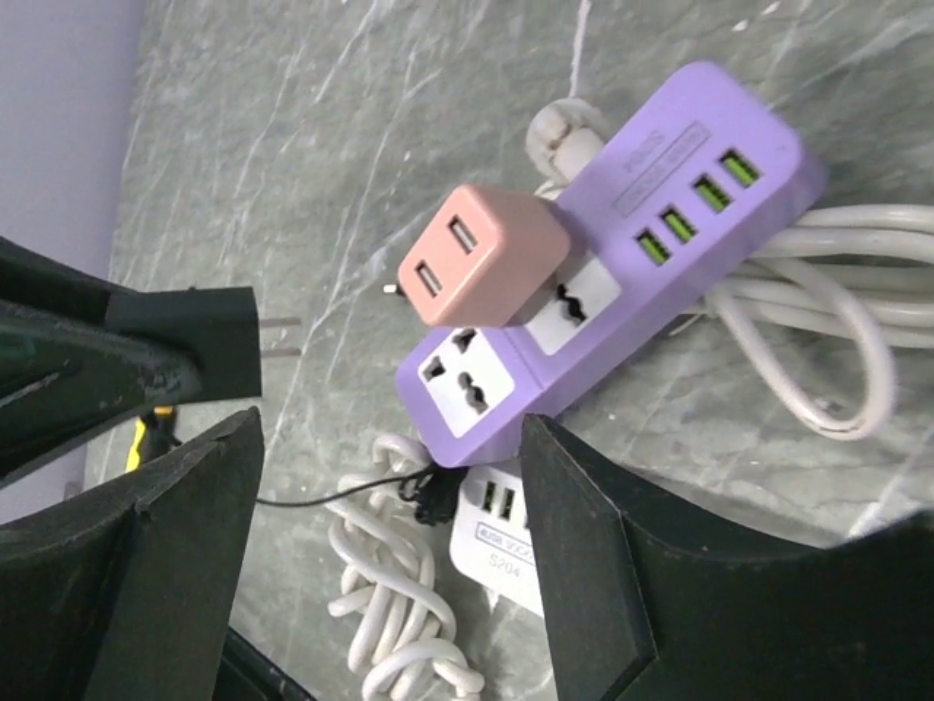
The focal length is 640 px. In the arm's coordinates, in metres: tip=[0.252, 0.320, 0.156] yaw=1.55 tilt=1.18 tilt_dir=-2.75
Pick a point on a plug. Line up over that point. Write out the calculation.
Plug: at (489, 249)
Spot straight below the gripper: (656, 430)
Gap right in the picture: about 0.006 m (measured parallel to the ground, though from here the point appears left of the landing spot)
Gap up in the picture: about 0.048 m
Picture right, in the arm's axes = (cos(yaw), sin(yaw)) = (cos(1.55), sin(1.55)) = (0.021, 1.000)
Picture up, in the arm's axes = (-sin(yaw), cos(yaw)) = (-1.000, 0.021)
Move = gap right * picture right + gap up * picture up = 0.006 * (0.021, 1.000) + 0.048 * (-1.000, 0.021) = (-0.048, 0.007) m
New position = tip + move = (0.252, 0.320) + (-0.048, 0.007) = (0.204, 0.327) m
Length of the move = sqrt((-0.048)^2 + 0.007^2) = 0.049 m
Lined up before the move (within 0.02 m)? 0.049 >= 0.02, so no
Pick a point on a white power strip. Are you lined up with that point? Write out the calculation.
White power strip: at (489, 541)
Spot straight below the gripper: (656, 430)
Gap right in the picture: about -0.059 m
Gap up in the picture: about -0.045 m
Picture right, in the arm's axes = (cos(yaw), sin(yaw)) = (cos(1.55), sin(1.55)) = (0.021, 1.000)
Picture up, in the arm's axes = (-sin(yaw), cos(yaw)) = (-1.000, 0.021)
Move = gap right * picture right + gap up * picture up = -0.059 * (0.021, 1.000) + (-0.045) * (-1.000, 0.021) = (0.044, -0.060) m
New position = tip + move = (0.252, 0.320) + (0.044, -0.060) = (0.296, 0.260) m
Length of the move = sqrt(0.044^2 + (-0.060)^2) = 0.074 m
Lined up (within 0.02 m)? 0.074 >= 0.02, so no
